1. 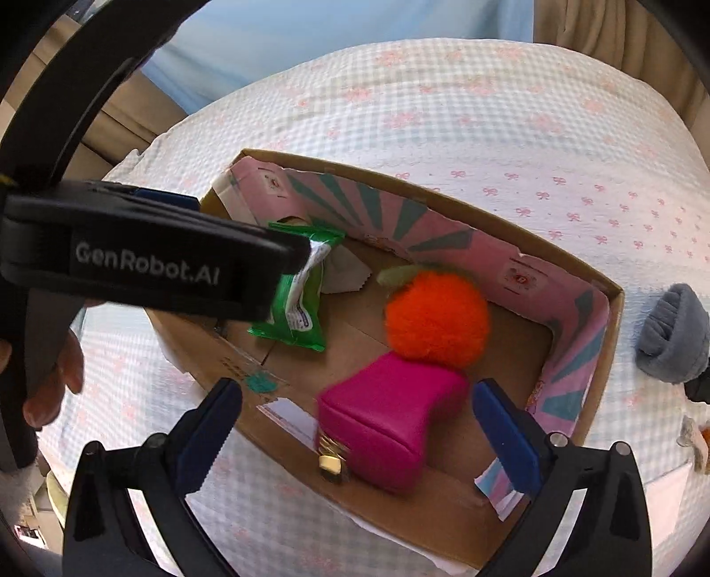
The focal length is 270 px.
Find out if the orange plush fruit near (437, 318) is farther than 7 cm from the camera yes
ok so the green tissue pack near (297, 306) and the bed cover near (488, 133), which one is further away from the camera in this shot the bed cover
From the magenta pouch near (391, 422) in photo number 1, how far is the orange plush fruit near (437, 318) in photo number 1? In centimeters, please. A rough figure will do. approximately 7 cm
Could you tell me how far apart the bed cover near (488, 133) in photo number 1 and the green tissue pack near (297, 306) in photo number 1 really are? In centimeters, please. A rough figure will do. approximately 30 cm
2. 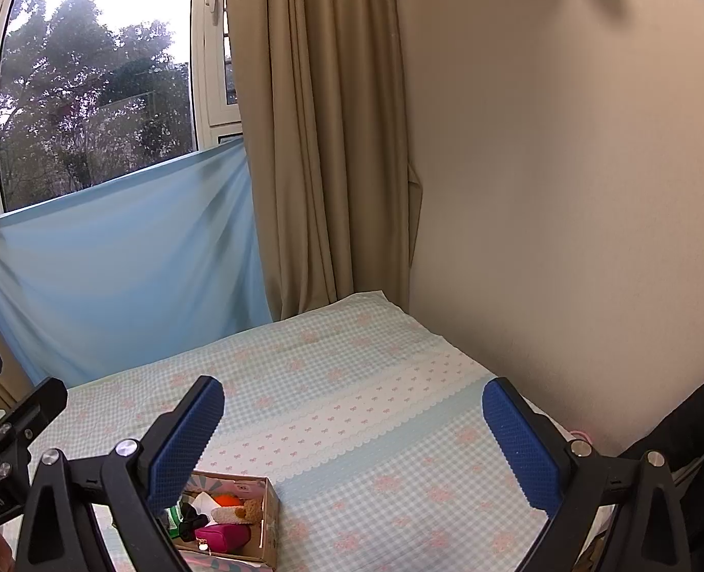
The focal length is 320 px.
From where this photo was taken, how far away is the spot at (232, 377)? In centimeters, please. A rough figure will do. approximately 82 cm
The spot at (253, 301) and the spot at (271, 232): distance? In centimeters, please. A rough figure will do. approximately 37 cm
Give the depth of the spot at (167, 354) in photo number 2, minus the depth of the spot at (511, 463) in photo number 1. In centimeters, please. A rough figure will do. 101 cm
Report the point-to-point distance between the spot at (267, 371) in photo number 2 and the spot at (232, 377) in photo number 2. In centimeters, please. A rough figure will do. approximately 10 cm
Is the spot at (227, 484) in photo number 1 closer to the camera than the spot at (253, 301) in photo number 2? yes
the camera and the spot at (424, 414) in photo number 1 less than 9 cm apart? no
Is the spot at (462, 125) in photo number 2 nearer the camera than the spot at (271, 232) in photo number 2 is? yes
